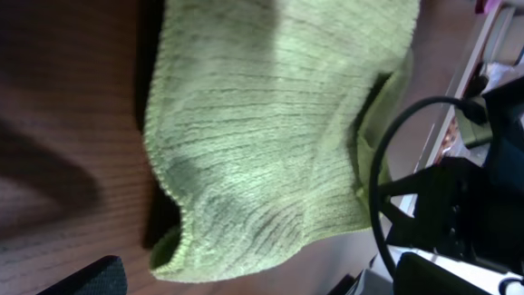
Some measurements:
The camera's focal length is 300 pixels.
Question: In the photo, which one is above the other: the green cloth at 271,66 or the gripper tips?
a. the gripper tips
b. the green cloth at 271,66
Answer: b.

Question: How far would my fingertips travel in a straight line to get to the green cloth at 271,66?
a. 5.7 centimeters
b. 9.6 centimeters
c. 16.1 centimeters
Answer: b.

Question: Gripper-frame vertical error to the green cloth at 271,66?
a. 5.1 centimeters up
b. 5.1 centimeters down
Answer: a.

